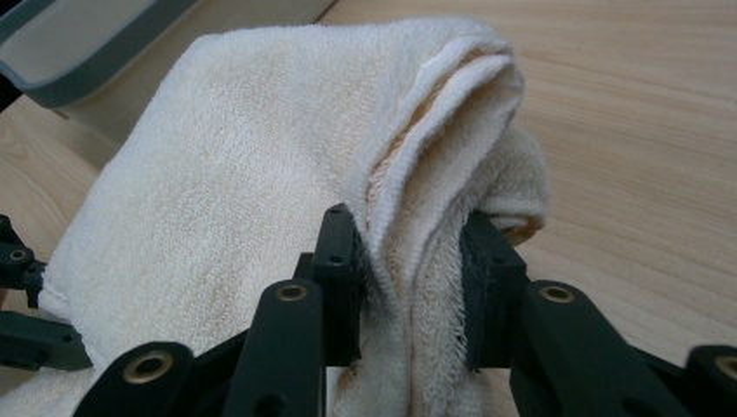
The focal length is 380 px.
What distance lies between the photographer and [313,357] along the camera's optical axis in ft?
0.176

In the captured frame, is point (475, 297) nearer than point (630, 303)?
Yes

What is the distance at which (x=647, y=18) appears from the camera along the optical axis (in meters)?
0.207

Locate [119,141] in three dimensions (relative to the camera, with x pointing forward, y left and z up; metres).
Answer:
(0.248, 0.165, 0.044)

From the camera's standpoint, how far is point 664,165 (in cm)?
16.2

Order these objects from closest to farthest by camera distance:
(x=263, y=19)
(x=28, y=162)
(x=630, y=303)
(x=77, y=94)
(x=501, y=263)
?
(x=501, y=263) → (x=630, y=303) → (x=77, y=94) → (x=263, y=19) → (x=28, y=162)

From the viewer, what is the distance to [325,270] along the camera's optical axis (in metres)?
0.072

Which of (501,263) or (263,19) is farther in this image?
(263,19)

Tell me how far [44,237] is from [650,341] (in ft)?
1.219

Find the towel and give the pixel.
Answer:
[259,174]

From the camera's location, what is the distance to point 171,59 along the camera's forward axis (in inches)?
9.29

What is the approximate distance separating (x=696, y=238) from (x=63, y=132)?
1.572ft

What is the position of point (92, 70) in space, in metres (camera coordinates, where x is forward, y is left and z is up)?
(0.206, 0.151, 0.076)

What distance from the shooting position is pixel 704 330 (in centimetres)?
12.9

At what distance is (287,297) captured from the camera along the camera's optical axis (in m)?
0.068

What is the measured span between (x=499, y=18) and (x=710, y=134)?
14.0cm

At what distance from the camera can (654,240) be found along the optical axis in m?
0.148

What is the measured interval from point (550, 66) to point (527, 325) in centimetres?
19.2
